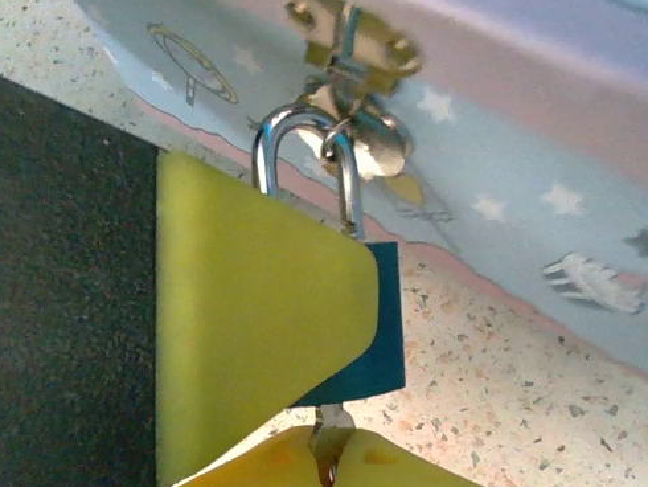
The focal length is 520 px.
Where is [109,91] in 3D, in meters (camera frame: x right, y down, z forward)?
(-0.085, -0.060, 0.207)

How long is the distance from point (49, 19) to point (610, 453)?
262 mm

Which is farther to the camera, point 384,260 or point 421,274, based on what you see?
point 421,274

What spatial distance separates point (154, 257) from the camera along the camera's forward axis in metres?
0.051

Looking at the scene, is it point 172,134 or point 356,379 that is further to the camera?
point 172,134

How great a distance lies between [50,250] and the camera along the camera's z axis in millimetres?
45

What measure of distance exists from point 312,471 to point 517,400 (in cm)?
10.0

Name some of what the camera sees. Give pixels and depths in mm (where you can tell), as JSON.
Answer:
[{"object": "silver key", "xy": [329, 426], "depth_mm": 85}, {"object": "padlock", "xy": [376, 342]}, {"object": "pale blue cartoon tin", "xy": [533, 144]}]

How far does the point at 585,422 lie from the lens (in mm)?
147

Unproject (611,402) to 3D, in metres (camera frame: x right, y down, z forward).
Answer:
(0.083, 0.046, 0.146)

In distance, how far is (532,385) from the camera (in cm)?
15.2

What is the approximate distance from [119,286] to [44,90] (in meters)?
0.204

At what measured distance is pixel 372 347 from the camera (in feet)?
0.264

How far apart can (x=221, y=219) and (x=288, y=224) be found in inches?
0.43

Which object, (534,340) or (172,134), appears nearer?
(534,340)

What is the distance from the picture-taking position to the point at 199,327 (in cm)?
5.2

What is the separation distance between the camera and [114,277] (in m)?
0.048

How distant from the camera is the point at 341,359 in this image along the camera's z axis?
0.240 ft
